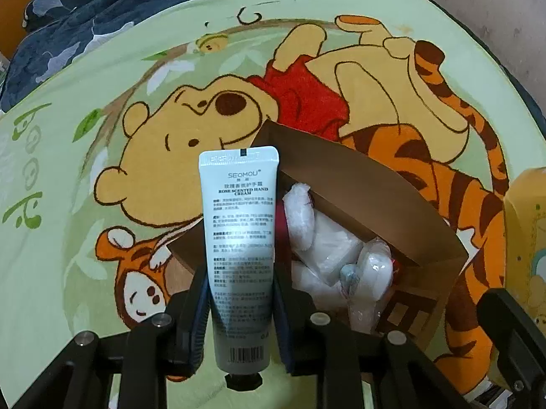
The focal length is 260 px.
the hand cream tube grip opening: 2.8 cm
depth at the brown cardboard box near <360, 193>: 23.5 cm
